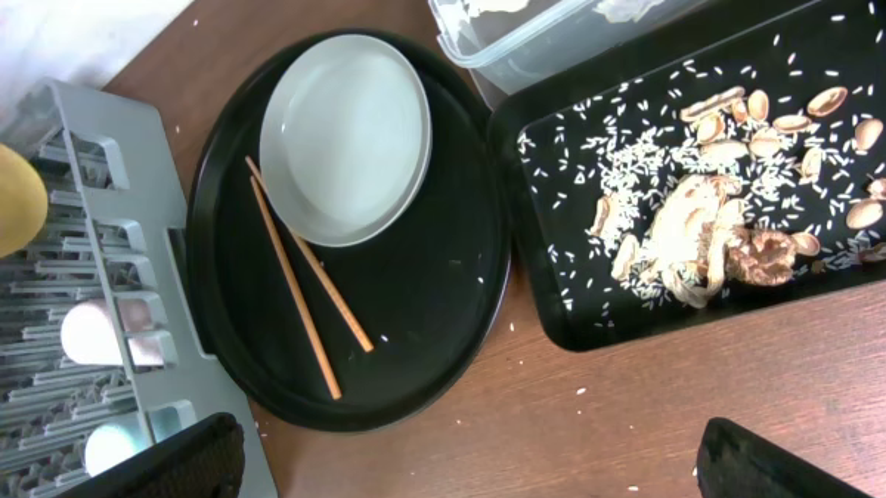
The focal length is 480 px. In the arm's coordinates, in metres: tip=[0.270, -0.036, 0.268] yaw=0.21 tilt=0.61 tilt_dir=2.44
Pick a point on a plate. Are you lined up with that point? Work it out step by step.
Plate: at (346, 123)
Where the gripper would land, going straight down: (618, 327)
Gap right in the image ≈ -0.241 m
Gap up in the image ≈ 0.179 m
Image right, in the arm's axes = (cos(yaw), sin(yaw)) = (cos(0.21), sin(0.21)) = (0.978, 0.208)
Image up, in the arm's axes = (-sin(yaw), cos(yaw)) = (-0.208, 0.978)
Move = gap right × image right + gap up × image up = -0.241 × (0.978, 0.208) + 0.179 × (-0.208, 0.978) = (-0.273, 0.125) m
Target = tip + move = (0.270, -0.036) + (-0.273, 0.125) = (-0.003, 0.089) m
Distance to move = √((-0.273)² + 0.125²) = 0.300 m
Lined up (within 0.02 m)? 0.300 ≥ 0.02, so no
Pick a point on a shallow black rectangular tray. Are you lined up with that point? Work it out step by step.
Shallow black rectangular tray: at (724, 37)
Where the gripper would land, going straight down: (618, 327)
Gap right in the image ≈ 0.071 m
Gap up in the image ≈ 0.198 m
Image right, in the arm's axes = (cos(yaw), sin(yaw)) = (cos(0.21), sin(0.21)) = (0.978, 0.208)
Image up, in the arm's axes = (-sin(yaw), cos(yaw)) = (-0.208, 0.978)
Move = gap right × image right + gap up × image up = 0.071 × (0.978, 0.208) + 0.198 × (-0.208, 0.978) = (0.028, 0.208) m
Target = tip + move = (0.270, -0.036) + (0.028, 0.208) = (0.298, 0.172) m
Distance to move = √(0.028² + 0.208²) = 0.210 m
Lined up (within 0.02 m)? 0.210 ≥ 0.02, so no
